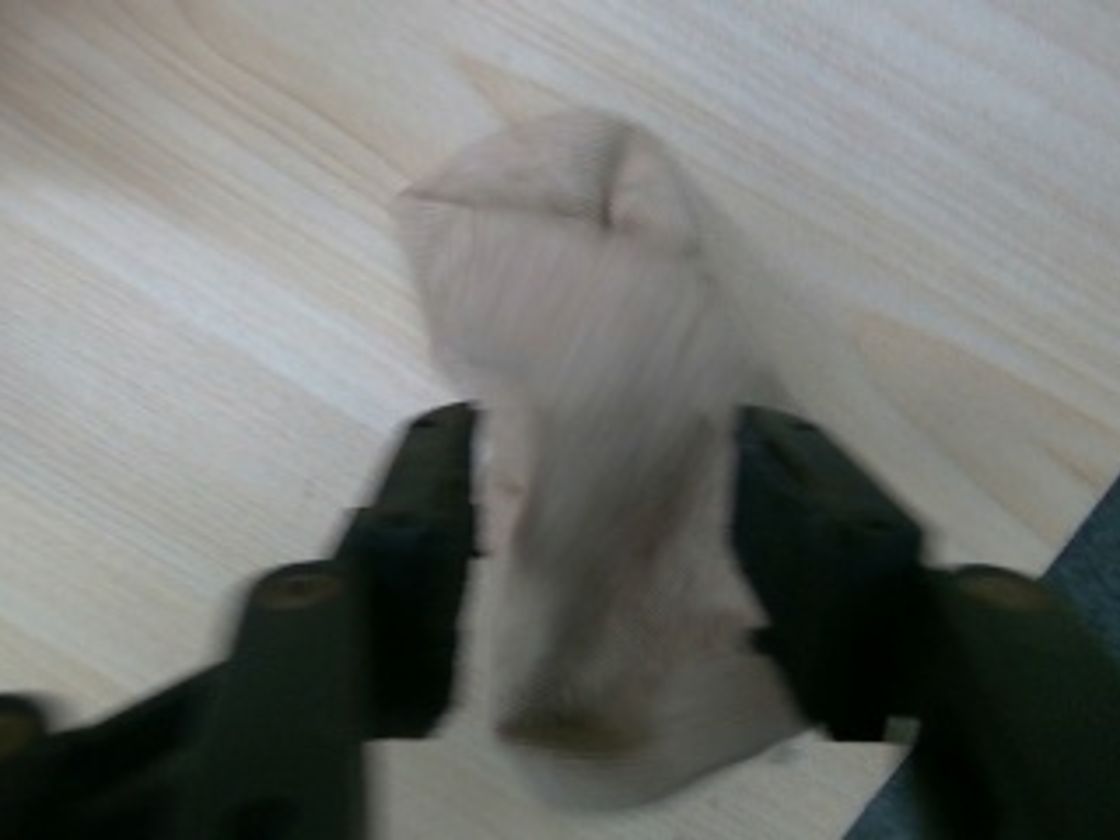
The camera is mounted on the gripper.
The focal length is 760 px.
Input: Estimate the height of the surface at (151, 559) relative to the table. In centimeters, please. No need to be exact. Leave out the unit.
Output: 0
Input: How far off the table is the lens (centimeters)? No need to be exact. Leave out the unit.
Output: 15
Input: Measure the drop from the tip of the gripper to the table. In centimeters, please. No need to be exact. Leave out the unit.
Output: 4
